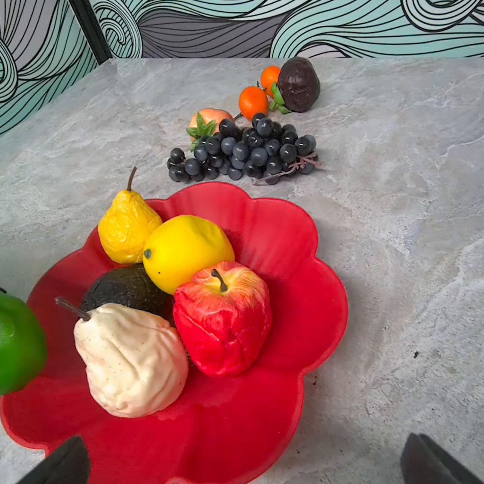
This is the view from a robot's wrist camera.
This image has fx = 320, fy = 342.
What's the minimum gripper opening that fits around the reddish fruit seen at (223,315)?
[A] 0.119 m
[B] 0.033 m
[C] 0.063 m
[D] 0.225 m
[C]

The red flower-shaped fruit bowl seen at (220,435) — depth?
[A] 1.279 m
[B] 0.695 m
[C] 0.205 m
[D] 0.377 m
[C]

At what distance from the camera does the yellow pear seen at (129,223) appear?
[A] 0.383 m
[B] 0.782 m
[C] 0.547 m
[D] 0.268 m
[D]

